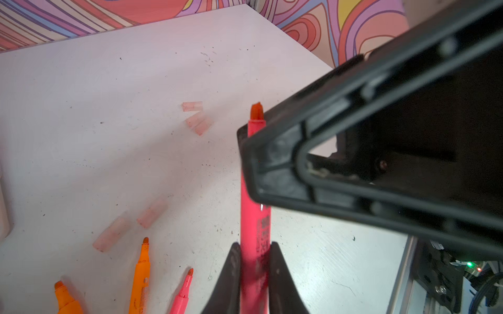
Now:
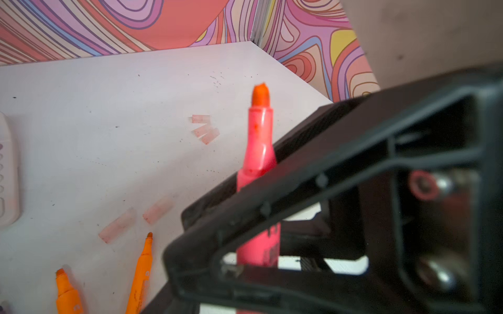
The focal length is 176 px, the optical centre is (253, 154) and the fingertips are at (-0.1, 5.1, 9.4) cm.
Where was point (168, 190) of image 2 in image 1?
[162, 189]
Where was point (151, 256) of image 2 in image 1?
[148, 262]
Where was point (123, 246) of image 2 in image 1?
[119, 253]
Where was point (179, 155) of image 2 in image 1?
[171, 149]
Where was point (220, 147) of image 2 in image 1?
[215, 137]
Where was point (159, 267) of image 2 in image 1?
[158, 273]
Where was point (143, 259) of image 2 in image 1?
[140, 266]
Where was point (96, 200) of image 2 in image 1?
[87, 206]
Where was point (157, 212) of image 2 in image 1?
[151, 215]
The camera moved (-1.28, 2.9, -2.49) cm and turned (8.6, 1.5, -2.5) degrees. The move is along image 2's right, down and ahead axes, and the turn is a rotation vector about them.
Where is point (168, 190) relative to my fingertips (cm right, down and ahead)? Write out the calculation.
Same point in image 1: (162, 189)
Lens distortion: small
Without the rotation = (162, 189) rotated by (-8.6, -1.5, 2.5) degrees = (150, 214)
Disparity in y = 214 − 190 = 24 px
Pixels from centre = 214 − 154 = 60 px
Depth = (focal length × move down − pixels from centre × move ahead) ÷ disparity = (176 × 2.9 − 60 × (-2.49)) ÷ 24 = (510.4 − (-149.4)) ÷ 24 = 659.8 ÷ 24 = 27.5 cm
Right of the camera ≈ -13.3 cm
Down from the camera ≈ 5.3 cm
Offset = (right, down, depth) − fingertips = (-13.3, 5.3, 27.5) − (-0.1, 5.1, 9.4) = (-13.2, 0.2, 18.1) cm
Would the fingertips close on that exact spot? no
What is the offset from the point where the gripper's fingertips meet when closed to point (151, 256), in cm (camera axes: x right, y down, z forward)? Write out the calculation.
Same point in image 1: (148, 262)
Lens distortion: small
Without the rotation = (148, 262) rotated by (-8.6, -1.5, 2.5) degrees = (123, 299)
Disparity in y = 299 − 256 = 43 px
Pixels from centre = 299 − 154 = 145 px
Depth = (focal length × move down − pixels from centre × move ahead) ÷ disparity = (176 × 2.9 − 145 × (-2.49)) ÷ 43 = (510.4 − (-361.05)) ÷ 43 = 871.45 ÷ 43 = 20.3 cm
Right of the camera ≈ -11.8 cm
Down from the camera ≈ 11.0 cm
Offset = (right, down, depth) − fingertips = (-11.8, 11.0, 20.3) − (-0.1, 5.1, 9.4) = (-11.7, 5.9, 10.9) cm
Would the fingertips close on that exact spot? no
